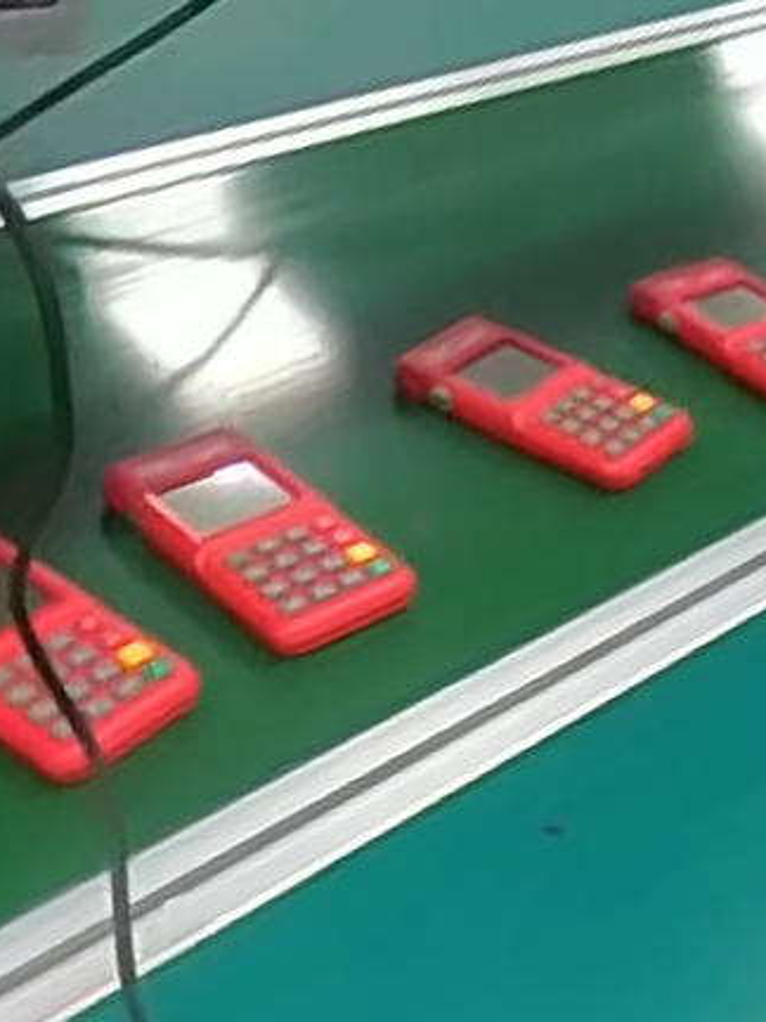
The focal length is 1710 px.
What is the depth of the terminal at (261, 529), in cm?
69.2
